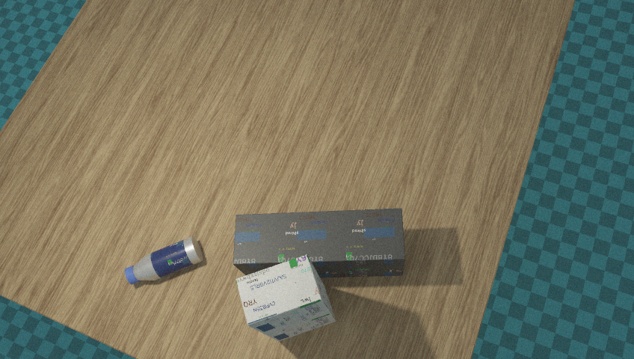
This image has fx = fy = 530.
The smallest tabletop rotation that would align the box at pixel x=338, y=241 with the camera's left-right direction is 0°.
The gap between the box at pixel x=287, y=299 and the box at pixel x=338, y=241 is 1.3 cm.
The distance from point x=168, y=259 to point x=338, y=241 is 30.0 cm.
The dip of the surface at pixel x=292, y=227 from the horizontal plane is 0°.
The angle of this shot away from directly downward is 23°.
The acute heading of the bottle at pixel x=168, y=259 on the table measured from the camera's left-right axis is 21°.
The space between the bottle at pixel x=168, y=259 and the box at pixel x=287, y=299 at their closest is 13.6 cm.
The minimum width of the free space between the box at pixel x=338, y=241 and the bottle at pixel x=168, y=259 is 8.3 cm.
